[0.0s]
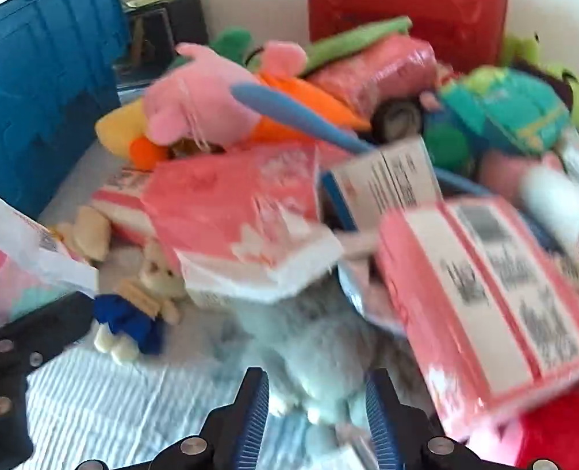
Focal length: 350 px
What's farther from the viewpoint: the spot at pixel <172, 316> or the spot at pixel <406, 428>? the spot at pixel <172, 316>
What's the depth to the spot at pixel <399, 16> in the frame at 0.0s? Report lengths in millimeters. 429 millimeters
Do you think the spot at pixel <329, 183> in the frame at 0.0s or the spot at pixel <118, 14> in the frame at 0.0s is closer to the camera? the spot at pixel <329, 183> in the frame at 0.0s
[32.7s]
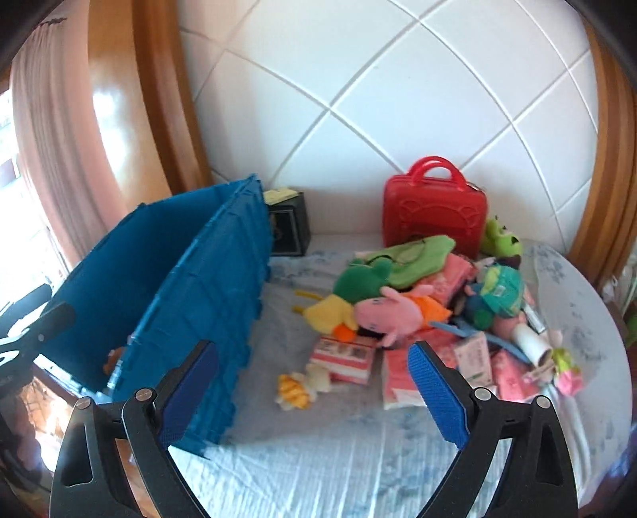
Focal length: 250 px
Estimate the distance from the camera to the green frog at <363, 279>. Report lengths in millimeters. 460 millimeters
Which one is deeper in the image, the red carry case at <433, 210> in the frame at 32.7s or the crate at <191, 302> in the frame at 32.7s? the red carry case
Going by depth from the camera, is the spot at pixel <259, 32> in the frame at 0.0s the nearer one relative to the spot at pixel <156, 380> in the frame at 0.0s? nope
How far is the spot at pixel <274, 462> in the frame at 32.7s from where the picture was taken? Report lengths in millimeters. 326 millimeters
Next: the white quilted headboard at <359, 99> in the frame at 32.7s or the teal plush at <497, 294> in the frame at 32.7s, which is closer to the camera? the teal plush
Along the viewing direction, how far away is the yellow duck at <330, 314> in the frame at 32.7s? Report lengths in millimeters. 453 millimeters
